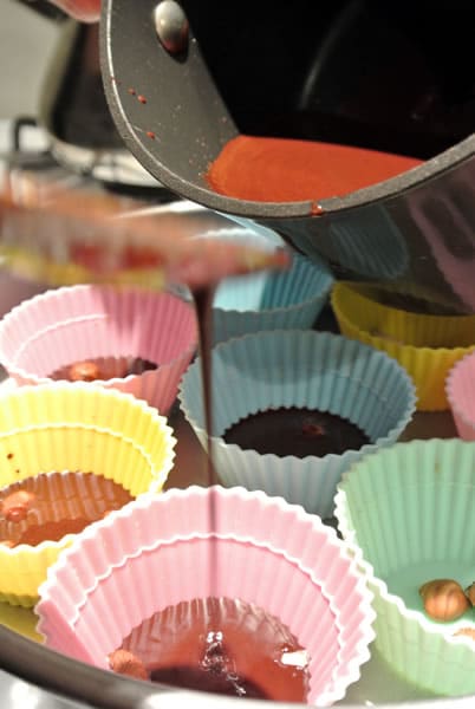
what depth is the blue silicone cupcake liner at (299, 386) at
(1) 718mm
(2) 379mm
2
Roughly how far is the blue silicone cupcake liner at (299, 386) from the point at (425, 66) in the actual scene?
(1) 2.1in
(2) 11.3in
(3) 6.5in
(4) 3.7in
4
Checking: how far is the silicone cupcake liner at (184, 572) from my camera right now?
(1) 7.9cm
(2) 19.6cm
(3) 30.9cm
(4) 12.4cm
3
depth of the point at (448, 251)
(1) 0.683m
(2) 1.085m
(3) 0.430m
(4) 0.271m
4
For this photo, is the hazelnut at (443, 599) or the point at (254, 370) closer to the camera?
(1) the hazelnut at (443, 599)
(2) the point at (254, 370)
1
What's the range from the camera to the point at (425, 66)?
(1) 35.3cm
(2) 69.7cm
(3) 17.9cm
1
